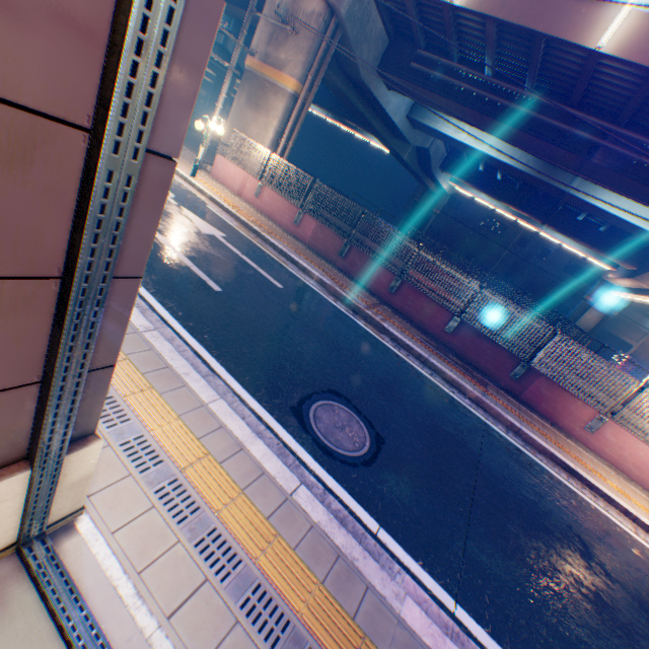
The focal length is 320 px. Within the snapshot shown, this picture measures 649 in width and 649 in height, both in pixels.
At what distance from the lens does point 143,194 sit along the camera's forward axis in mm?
1326

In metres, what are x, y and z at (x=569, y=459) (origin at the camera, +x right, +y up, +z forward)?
(5.98, -3.30, 7.92)

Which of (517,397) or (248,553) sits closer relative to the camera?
(248,553)

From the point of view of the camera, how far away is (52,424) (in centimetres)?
162

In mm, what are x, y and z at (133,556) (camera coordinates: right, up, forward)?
(-1353, -1640, 2297)

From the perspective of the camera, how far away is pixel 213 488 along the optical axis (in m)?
2.97

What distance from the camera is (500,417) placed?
8.15 metres

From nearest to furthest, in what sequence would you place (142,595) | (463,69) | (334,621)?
(142,595), (334,621), (463,69)

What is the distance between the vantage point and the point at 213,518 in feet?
9.08

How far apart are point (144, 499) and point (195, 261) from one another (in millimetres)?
5630

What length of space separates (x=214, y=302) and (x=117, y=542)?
438cm

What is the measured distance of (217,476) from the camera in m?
3.10

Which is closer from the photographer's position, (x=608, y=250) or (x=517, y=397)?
(x=517, y=397)

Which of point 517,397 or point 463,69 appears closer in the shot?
point 517,397

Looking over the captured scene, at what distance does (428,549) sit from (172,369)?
3.76 meters

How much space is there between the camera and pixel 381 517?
3932 millimetres

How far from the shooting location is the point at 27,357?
4.52 feet

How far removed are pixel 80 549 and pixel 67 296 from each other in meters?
1.95

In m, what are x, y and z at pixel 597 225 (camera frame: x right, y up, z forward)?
(21.33, 7.72, 25.33)

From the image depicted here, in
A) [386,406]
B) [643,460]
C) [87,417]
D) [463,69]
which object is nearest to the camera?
[87,417]

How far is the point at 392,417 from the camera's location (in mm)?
5949

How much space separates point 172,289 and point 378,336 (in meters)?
5.43

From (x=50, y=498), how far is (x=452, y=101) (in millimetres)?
18291
